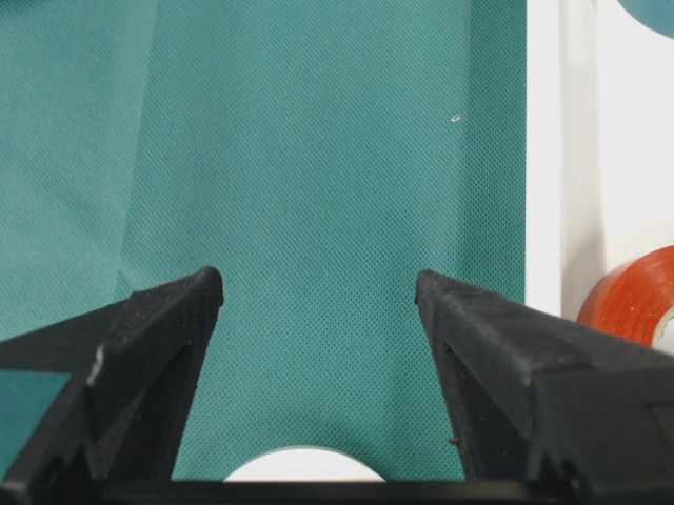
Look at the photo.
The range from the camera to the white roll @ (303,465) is 217 millimetres.
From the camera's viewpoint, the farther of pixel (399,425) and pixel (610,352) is pixel (399,425).
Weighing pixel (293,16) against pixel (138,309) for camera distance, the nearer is pixel (138,309).
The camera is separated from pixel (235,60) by 264 millimetres.
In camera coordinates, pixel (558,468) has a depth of 87 millimetres.
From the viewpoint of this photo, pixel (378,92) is 263 millimetres away.
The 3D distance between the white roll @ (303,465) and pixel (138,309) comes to 118 millimetres.
